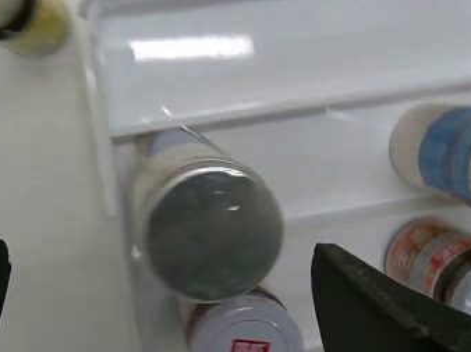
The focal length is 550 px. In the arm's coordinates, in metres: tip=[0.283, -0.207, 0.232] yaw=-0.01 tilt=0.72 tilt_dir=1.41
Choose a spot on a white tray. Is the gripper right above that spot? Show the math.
White tray: at (293, 61)
Going straight down, the gripper lands at: (140, 205)
Error right in the picture ≈ 0.108 m
Error up in the picture ≈ 0.066 m
Picture right, in the arm's axes = (cos(yaw), sin(yaw)) = (cos(-0.01), sin(-0.01)) = (1.000, -0.010)
Picture up, in the arm's axes = (-sin(yaw), cos(yaw)) = (0.010, 1.000)
Move = error right × picture right + error up × picture up = 0.108 × (1.000, -0.010) + 0.066 × (0.010, 1.000) = (0.109, 0.065) m
Target = tip + move = (0.283, -0.207) + (0.109, 0.065) = (0.392, -0.142) m
Length of the move = √(0.109² + 0.065²) = 0.127 m
Lined up (within 0.02 m)? 0.127 ≥ 0.02, so no
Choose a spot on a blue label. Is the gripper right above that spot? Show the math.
Blue label: at (452, 139)
Going straight down, the gripper lands at: (140, 205)
Error right in the picture ≈ 0.181 m
Error up in the picture ≈ 0.020 m
Picture right, in the arm's axes = (cos(yaw), sin(yaw)) = (cos(-0.01), sin(-0.01)) = (1.000, -0.010)
Picture up, in the arm's axes = (-sin(yaw), cos(yaw)) = (0.010, 1.000)
Move = error right × picture right + error up × picture up = 0.181 × (1.000, -0.010) + 0.020 × (0.010, 1.000) = (0.181, 0.018) m
Target = tip + move = (0.283, -0.207) + (0.181, 0.018) = (0.464, -0.189) m
Length of the move = √(0.181² + 0.018²) = 0.182 m
Lined up (within 0.02 m)? 0.182 ≥ 0.02, so no
